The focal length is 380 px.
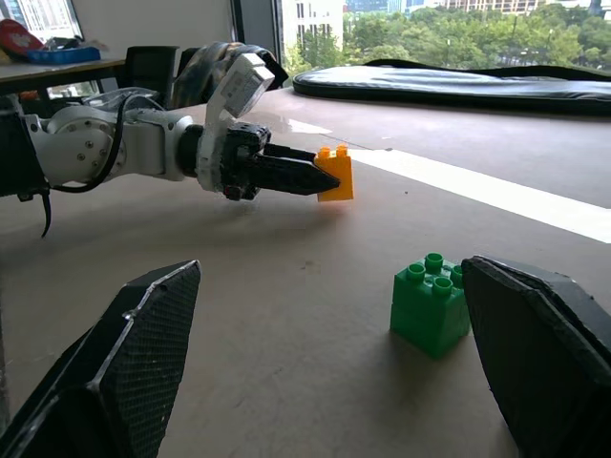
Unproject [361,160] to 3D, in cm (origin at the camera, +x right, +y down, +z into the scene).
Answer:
(7.0, -7.6, 42.7)

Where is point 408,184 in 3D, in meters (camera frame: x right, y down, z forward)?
(0.104, -0.042, 0.362)

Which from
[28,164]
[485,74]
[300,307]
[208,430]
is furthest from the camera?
[485,74]

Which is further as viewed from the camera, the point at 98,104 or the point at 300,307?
the point at 98,104

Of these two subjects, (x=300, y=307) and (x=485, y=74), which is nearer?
(x=300, y=307)

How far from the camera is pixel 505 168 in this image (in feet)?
1.250

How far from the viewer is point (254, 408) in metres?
0.175

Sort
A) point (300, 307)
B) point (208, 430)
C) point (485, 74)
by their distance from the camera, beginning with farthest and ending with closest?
point (485, 74) > point (300, 307) > point (208, 430)

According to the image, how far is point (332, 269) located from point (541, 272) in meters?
0.183

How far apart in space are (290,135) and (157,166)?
238mm

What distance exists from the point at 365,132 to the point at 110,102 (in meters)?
0.323

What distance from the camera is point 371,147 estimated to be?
1.515 ft

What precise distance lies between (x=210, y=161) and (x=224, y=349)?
0.550 feet

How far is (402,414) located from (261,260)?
145mm

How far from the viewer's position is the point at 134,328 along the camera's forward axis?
0.066 m

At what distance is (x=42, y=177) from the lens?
29.3cm

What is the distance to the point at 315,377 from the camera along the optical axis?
0.186 metres

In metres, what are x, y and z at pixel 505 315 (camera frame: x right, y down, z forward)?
(0.043, 0.018, 0.078)

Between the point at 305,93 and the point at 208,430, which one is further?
the point at 305,93

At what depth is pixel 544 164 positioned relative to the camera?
15.19 inches

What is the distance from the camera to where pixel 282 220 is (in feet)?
1.051

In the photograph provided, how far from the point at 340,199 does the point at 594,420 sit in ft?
0.935

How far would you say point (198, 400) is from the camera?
181 mm
